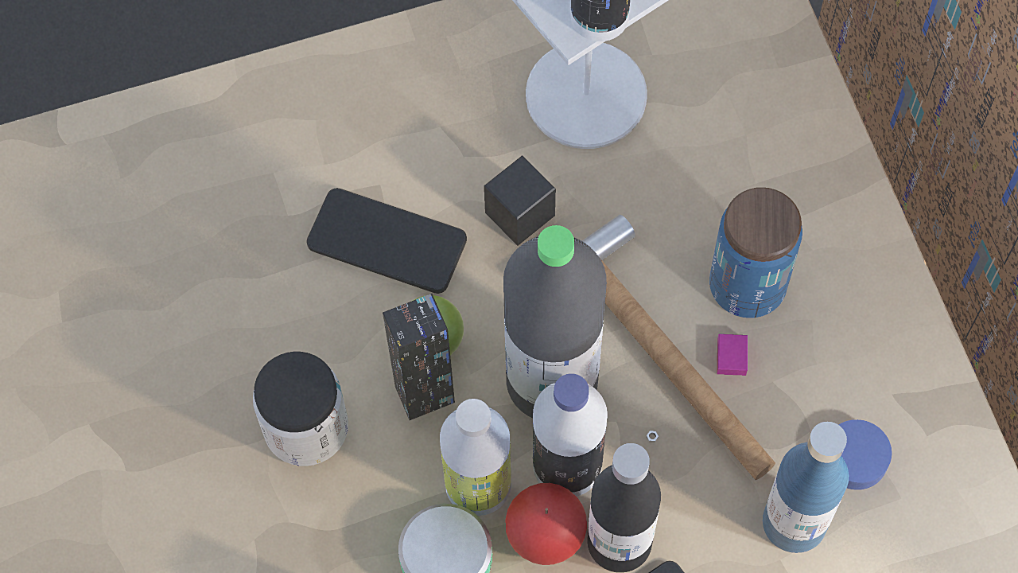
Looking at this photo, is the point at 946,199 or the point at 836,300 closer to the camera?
the point at 836,300

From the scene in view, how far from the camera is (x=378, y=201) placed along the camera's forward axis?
201.2cm

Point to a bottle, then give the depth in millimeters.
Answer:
(623, 511), 1722 millimeters

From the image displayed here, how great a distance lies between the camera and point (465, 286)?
1.982m

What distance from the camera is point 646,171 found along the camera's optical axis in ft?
6.662

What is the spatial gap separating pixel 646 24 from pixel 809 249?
298 mm

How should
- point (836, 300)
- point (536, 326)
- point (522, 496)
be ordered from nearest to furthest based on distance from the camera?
point (536, 326) → point (522, 496) → point (836, 300)

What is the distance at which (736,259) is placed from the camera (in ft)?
6.086

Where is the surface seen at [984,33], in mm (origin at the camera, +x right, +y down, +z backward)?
(455, -242, -1948)

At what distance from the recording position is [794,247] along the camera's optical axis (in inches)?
73.07

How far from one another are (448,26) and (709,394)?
1.591 ft

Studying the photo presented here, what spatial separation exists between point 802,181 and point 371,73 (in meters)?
0.450

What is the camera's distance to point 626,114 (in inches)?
80.62

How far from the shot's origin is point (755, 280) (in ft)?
6.163

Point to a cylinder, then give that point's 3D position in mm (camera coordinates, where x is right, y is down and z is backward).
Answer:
(865, 454), at (331, 155, -1887)

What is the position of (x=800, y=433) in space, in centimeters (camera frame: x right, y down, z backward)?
(27.5, 13.8, -191.9)

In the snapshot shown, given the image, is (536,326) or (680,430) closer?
(536,326)

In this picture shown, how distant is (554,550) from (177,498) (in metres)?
0.361

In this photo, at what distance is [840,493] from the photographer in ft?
5.724
